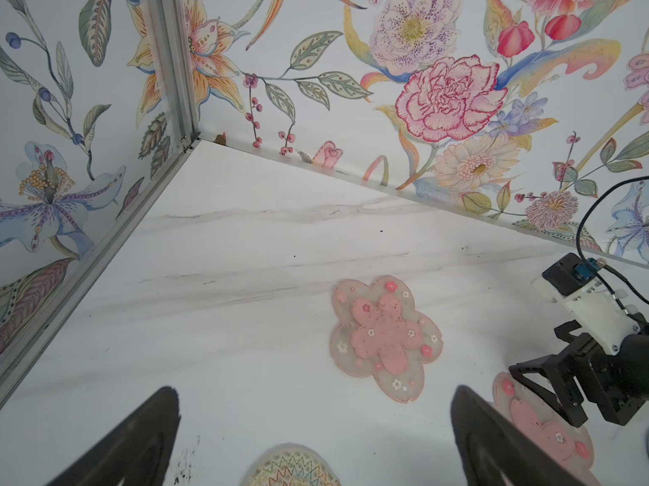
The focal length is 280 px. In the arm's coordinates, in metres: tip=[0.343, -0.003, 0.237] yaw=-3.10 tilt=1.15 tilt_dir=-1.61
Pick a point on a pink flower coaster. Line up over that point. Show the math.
Pink flower coaster: at (384, 340)
Where the gripper would land: (270, 460)
Offset right in the image ≈ 0.135 m
Offset up in the image ≈ 0.117 m
Image right, in the arm's axes = (cos(yaw), sin(yaw)) = (cos(-3.10), sin(-3.10)) = (-0.999, -0.042)
Image up, in the arm's axes = (-sin(yaw), cos(yaw)) = (0.042, -0.999)
Move = offset right × image right + offset up × image up = 0.135 × (-0.999, -0.042) + 0.117 × (0.042, -0.999) = (-0.130, -0.123) m
Target = tip + move = (0.343, -0.003) + (-0.130, -0.123) = (0.213, -0.126) m
Distance to move = √((-0.130)² + (-0.123)²) = 0.179 m
Lined up already (within 0.02 m)? 0.179 ≥ 0.02, so no
